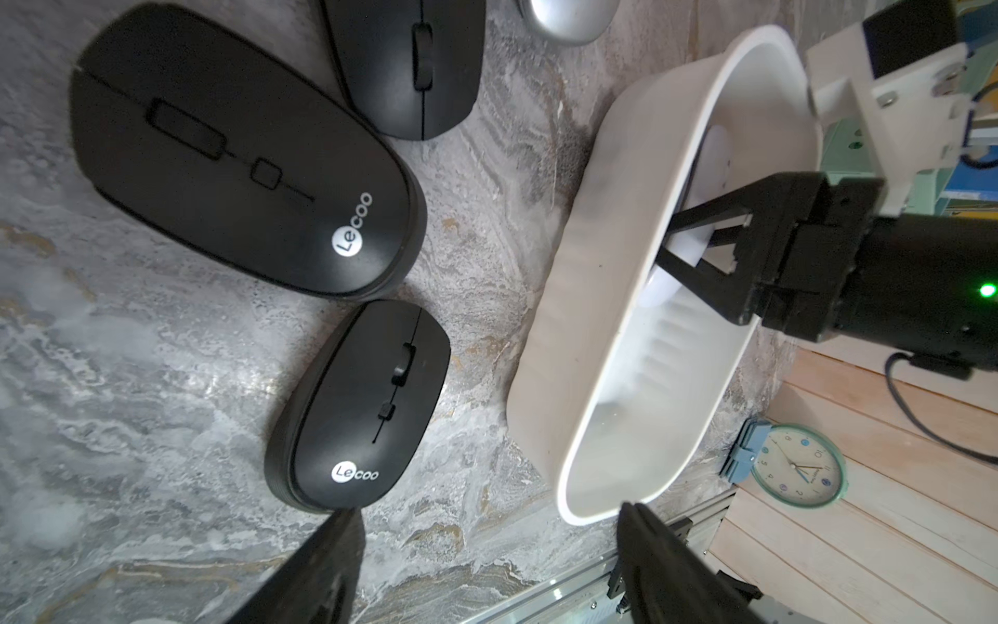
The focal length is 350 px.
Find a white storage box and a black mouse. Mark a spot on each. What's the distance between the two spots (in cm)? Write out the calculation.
White storage box: pixel (621, 380), depth ≈ 29.1 cm
Black mouse: pixel (220, 148), depth ≈ 9.4 cm
Offset in the image plane ≈ 20.4 cm
Depth offset = 29.1 - 9.4 = 19.7 cm
Total distance = √(offset in the image plane² + depth offset²) = √(20.4² + 19.7²) = 28.4 cm
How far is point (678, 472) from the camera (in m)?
0.260
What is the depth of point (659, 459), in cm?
26.7
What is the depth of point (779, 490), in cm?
60.2
